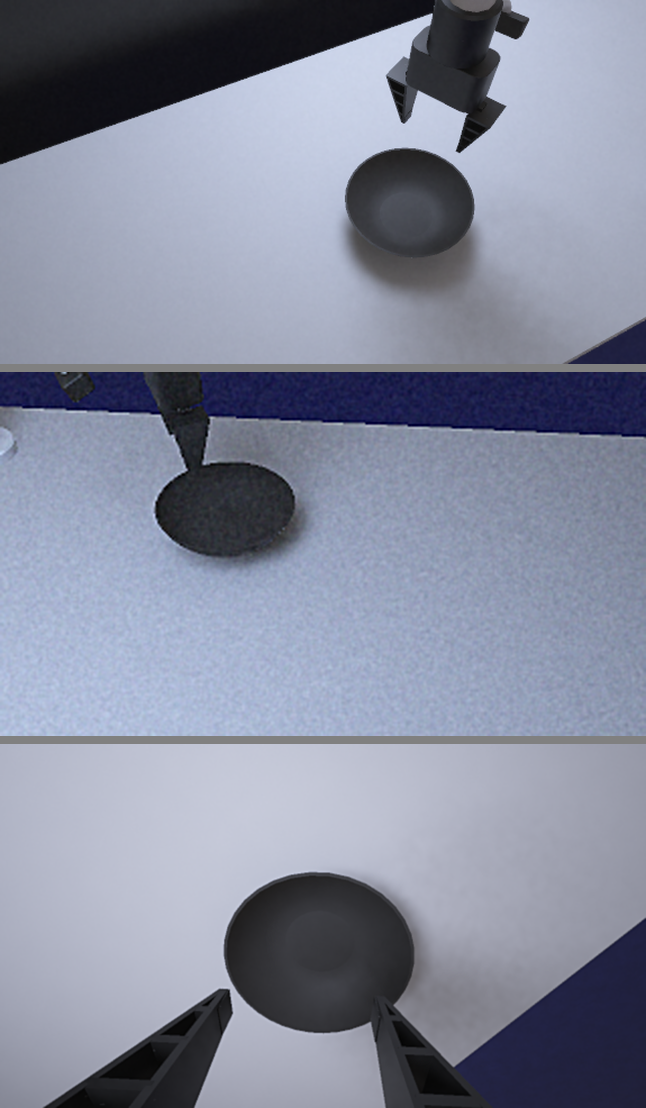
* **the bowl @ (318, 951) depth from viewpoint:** 29.5 centimeters
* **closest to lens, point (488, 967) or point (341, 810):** point (341, 810)
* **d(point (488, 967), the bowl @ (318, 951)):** 20.1 centimeters
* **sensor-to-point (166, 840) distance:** 25.1 centimeters
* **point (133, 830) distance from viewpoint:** 24.8 centimeters
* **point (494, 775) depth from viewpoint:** 21.6 centimeters
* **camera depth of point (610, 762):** 20.9 centimeters
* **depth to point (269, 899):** 24.4 centimeters
